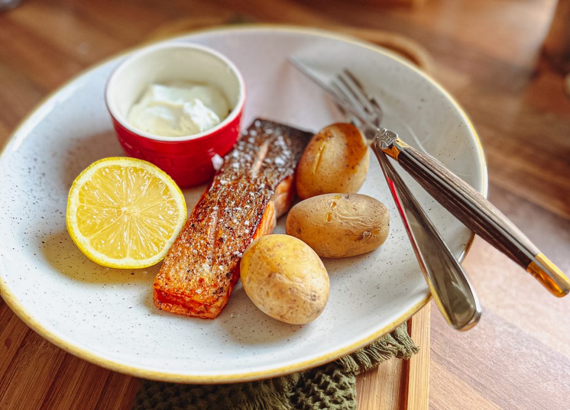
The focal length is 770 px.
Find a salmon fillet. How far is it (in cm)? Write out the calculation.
Pixel: (230, 220)
Opposite edges: (173, 312), (286, 126)
Apparent size = √((286 - 173)² + (312 - 126)²) = 218 px
True size ≈ 12.2 cm
Depth = focal length · true size / apparent size = 770 · 12.2 / 218 = 43.1 cm
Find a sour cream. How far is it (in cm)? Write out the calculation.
Pixel: (179, 109)
Opposite edges: (128, 114), (228, 104)
Apparent size = √((228 - 128)² + (114 - 104)²) = 100 px
True size ≈ 6.2 cm
Depth = focal length · true size / apparent size = 770 · 6.2 / 100 = 47.7 cm
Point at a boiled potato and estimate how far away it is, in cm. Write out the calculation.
Pixel: (339, 224)
Opposite edges: (287, 223), (388, 225)
Apparent size = √((388 - 287)² + (225 - 223)²) = 101 px
True size ≈ 5.5 cm
Depth = focal length · true size / apparent size = 770 · 5.5 / 101 = 41.9 cm
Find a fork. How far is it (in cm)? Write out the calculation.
Pixel: (413, 217)
Opposite edges: (340, 74), (470, 327)
Apparent size = √((470 - 340)² + (327 - 74)²) = 284 px
True size ≈ 14.7 cm
Depth = focal length · true size / apparent size = 770 · 14.7 / 284 = 39.9 cm
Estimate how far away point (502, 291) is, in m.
0.45
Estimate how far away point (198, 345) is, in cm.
39.6
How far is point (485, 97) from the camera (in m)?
0.60
